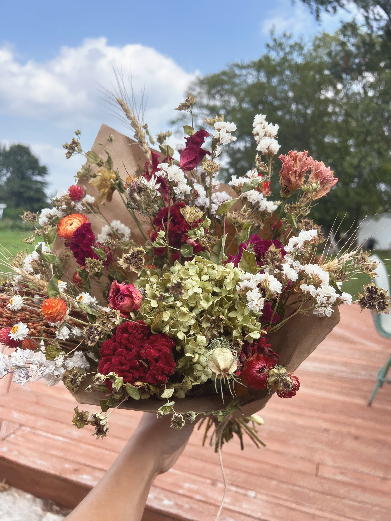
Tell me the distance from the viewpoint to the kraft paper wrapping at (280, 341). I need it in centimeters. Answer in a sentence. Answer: The kraft paper wrapping at (280, 341) sits about 61.0 cm away.
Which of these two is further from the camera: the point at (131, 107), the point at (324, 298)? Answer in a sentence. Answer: The point at (131, 107) is the more distant one.
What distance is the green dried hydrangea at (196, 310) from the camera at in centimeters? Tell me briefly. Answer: 54.2 cm or so.
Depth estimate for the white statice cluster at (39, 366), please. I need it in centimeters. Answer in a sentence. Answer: The white statice cluster at (39, 366) sits about 55.5 cm away.
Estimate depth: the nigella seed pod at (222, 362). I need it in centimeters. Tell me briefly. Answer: 50.4 cm or so.
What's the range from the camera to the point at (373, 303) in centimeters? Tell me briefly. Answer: 53.4 cm, roughly.
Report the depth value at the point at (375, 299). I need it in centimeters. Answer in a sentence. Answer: I'd say 53.5 cm.
